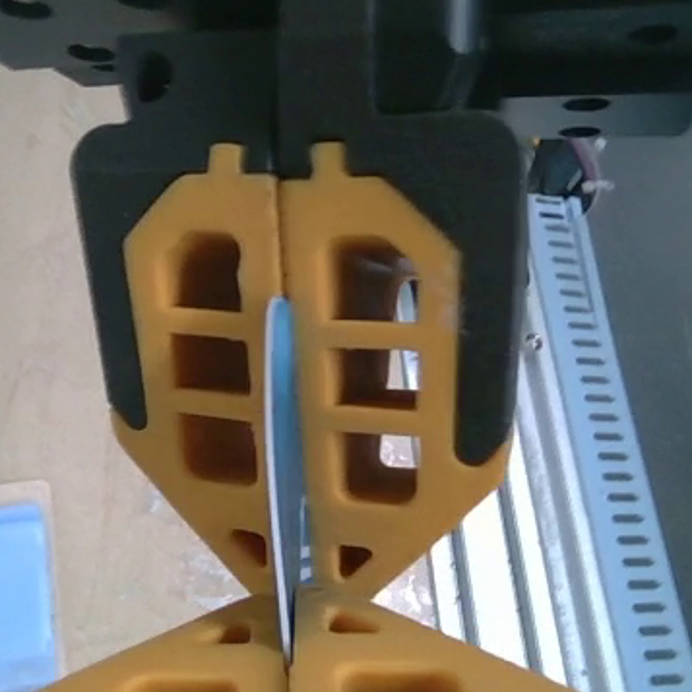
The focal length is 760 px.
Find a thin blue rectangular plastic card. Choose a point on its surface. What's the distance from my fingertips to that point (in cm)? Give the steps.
Where the fingertips would meet: pixel (285, 621), depth ≈ 9.4 cm
Thin blue rectangular plastic card: pixel (282, 470), depth ≈ 8.7 cm
Forward = object depth - fingertip depth = 8.7 - 9.4 = -0.7 cm
Right of the fingertips ≈ 0.0 cm
Down from the fingertips ≈ -2.0 cm
Straight-line distance = √(forward² + right² + down²) = √((-0.7)² + 0.0² + (-2.0)²) = 2.1 cm
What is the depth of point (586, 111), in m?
0.115
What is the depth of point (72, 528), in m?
0.330
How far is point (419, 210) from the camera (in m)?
0.080
